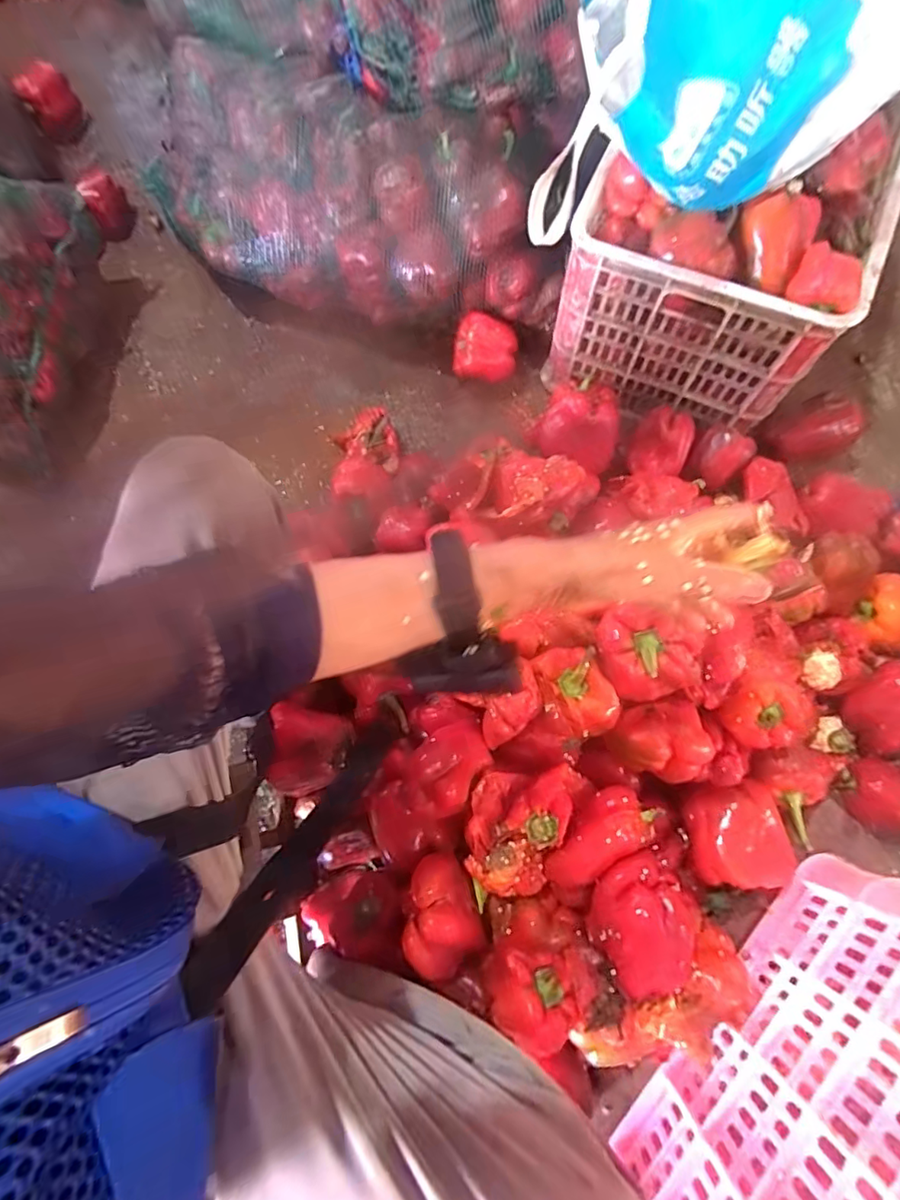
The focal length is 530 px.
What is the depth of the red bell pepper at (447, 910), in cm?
53.6
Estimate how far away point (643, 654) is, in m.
0.507
